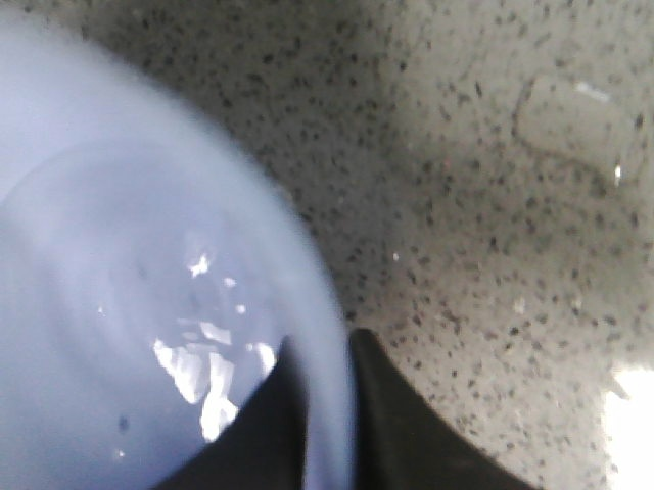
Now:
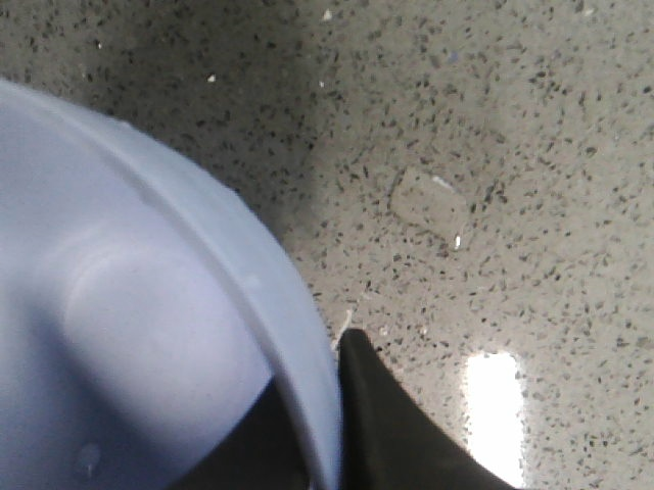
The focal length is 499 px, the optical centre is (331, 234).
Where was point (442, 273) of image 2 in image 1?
[600, 218]
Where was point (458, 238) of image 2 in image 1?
[619, 166]
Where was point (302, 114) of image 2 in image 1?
[390, 25]
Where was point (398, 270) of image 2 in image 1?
[533, 219]
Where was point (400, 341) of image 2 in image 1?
[543, 319]
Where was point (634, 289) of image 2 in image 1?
out of view
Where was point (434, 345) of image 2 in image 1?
[595, 322]
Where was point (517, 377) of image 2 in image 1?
out of view
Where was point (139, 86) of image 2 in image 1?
[196, 24]
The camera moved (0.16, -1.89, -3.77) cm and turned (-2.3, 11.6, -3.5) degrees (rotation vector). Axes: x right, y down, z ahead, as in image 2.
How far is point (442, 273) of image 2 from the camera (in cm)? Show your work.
Same point in image 1: (600, 218)
Lens distortion: small
Without the rotation = (600, 218) rotated by (2.3, -11.6, 3.5) degrees = (482, 212)
Parallax in y = 212 - 273 = -61 px
Pixels from centre = 212 - 234 = -22 px
Depth = (focal length · move down - pixels from centre · move ahead) / parallax = (499 · (-1.89) - (-22) · (-3.77)) / (-61) = (-943.11 - 82.94) / (-61) = -1026.05 / (-61) = 16.8 cm
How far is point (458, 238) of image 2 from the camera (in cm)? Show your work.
Same point in image 1: (619, 166)
Lens distortion: small
Without the rotation = (619, 166) rotated by (2.3, -11.6, 3.5) degrees = (502, 166)
Parallax in y = 166 - 238 = -72 px
Pixels from centre = 166 - 234 = -68 px
Depth = (focal length · move down - pixels from centre · move ahead) / parallax = (499 · (-1.89) - (-68) · (-3.77)) / (-72) = (-943.11 - 256.36) / (-72) = -1199.47 / (-72) = 16.7 cm
